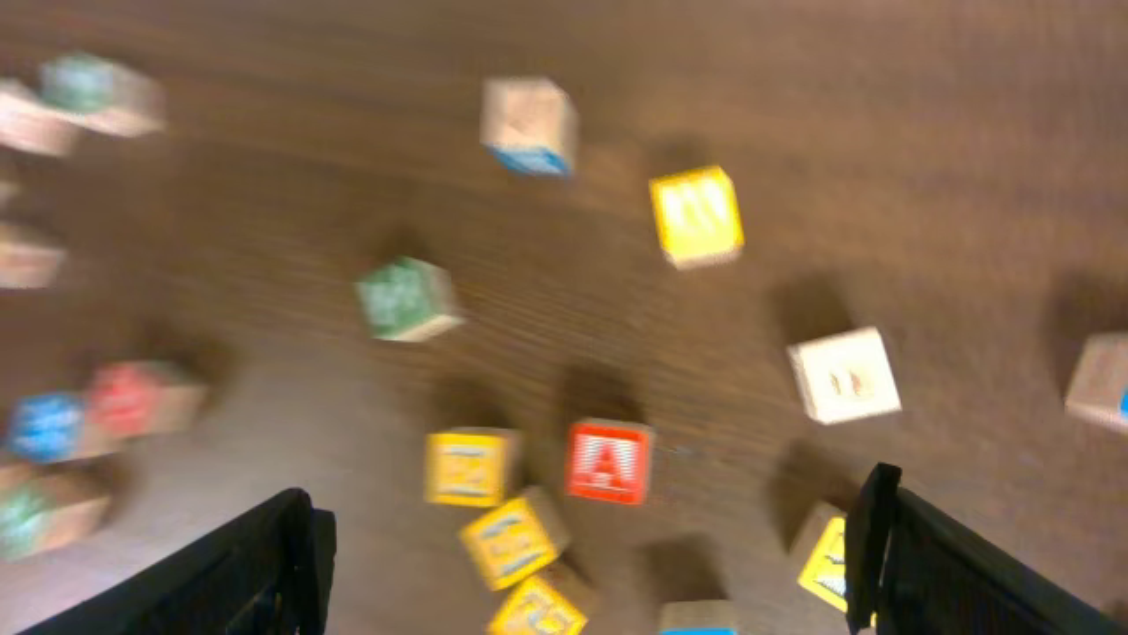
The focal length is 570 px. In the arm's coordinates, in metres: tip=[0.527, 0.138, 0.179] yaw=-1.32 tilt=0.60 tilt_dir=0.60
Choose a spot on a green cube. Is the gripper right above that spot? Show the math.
Green cube: at (406, 291)
Going straight down, the gripper lands at: (642, 443)
Error right in the image: about -0.112 m
Error up in the image: about 0.069 m
Image right, in the arm's axes = (cos(yaw), sin(yaw)) = (cos(-1.32), sin(-1.32)) = (0.248, -0.969)
Image up, in the arm's axes = (-sin(yaw), cos(yaw)) = (0.969, 0.248)
Move = error right * image right + error up * image up = -0.112 * (0.248, -0.969) + 0.069 * (0.969, 0.248) = (0.039, 0.126) m
Target = tip + move = (0.527, 0.138) + (0.039, 0.126) = (0.566, 0.264) m
Distance to move = sqrt(0.039^2 + 0.126^2) = 0.132 m
Lined up (within 0.02 m)? 0.132 >= 0.02, so no
